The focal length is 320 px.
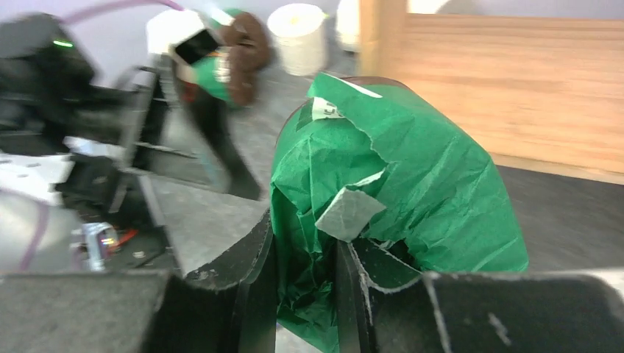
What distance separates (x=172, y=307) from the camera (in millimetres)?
37

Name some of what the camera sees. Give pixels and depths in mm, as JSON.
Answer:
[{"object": "shelf", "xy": [508, 88], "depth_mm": 310}, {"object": "green canister", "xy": [398, 184], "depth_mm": 102}]

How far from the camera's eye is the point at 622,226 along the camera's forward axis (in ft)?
1.401

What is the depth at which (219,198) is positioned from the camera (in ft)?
1.830

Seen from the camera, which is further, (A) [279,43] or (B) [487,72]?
(A) [279,43]

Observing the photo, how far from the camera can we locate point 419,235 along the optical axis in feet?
0.359

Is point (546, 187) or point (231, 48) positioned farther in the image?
point (231, 48)

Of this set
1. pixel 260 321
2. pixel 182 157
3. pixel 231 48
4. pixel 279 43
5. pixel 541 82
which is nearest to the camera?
pixel 260 321

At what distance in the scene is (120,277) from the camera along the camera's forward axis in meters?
0.034

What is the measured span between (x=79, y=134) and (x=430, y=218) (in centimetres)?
32.8

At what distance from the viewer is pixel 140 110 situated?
0.803ft

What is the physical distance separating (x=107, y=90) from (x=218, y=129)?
106 mm

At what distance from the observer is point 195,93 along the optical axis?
0.314 metres

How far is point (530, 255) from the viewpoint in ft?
1.401

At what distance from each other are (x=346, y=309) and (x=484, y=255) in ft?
0.196

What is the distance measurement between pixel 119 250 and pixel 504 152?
0.566 meters

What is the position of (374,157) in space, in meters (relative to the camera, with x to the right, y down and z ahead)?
(0.021, -0.007, 0.103)

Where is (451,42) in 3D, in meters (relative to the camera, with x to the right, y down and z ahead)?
(0.159, -0.153, 0.356)
